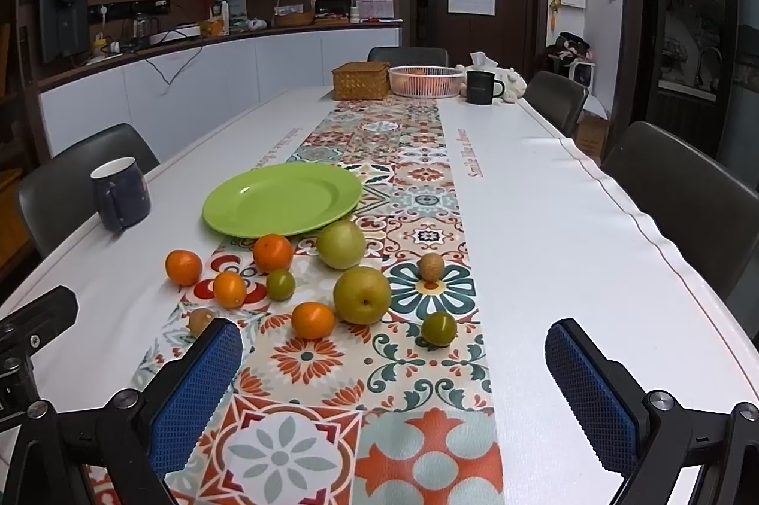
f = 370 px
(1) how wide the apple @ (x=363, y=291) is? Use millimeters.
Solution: 46 millimeters
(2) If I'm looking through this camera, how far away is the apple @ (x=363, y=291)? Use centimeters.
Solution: 28.7 centimeters
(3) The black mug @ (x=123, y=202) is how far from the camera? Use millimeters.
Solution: 424 millimeters
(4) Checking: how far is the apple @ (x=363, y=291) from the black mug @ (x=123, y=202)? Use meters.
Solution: 0.394 meters
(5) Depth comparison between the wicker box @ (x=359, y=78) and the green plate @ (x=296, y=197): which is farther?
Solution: the wicker box
